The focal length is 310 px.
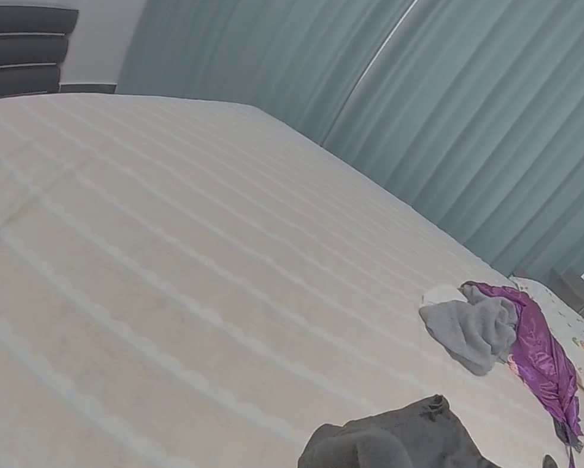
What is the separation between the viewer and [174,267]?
0.377m

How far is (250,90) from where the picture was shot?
183.8 centimetres

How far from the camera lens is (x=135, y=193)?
0.475m

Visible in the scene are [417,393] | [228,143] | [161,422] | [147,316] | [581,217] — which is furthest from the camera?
[581,217]

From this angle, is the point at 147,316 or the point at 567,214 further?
the point at 567,214

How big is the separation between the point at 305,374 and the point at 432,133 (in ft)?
5.065

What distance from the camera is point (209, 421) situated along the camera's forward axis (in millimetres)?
233

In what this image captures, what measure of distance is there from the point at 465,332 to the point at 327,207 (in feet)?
1.467

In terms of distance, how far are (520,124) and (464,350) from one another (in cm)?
143.5

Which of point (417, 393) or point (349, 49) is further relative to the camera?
point (349, 49)

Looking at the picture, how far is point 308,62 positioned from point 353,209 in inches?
46.28

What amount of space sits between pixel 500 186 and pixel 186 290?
1.643 meters

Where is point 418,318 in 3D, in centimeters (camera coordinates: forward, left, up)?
(51.7, -22.9, -14.8)

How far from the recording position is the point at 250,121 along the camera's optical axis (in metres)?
1.222

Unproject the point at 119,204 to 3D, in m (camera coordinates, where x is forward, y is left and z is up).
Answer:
(0.434, 0.242, 0.050)

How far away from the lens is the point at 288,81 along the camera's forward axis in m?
1.739

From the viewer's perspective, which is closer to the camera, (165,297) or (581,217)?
(165,297)

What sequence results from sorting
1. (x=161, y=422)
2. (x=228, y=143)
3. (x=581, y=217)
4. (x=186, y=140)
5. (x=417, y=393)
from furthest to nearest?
1. (x=581, y=217)
2. (x=228, y=143)
3. (x=186, y=140)
4. (x=417, y=393)
5. (x=161, y=422)

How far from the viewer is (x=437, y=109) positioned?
147.0 cm

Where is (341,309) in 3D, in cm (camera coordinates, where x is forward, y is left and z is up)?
(44.2, -7.1, -10.9)

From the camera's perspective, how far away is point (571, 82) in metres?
1.135

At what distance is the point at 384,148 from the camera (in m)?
1.628

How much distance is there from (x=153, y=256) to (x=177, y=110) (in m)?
0.715
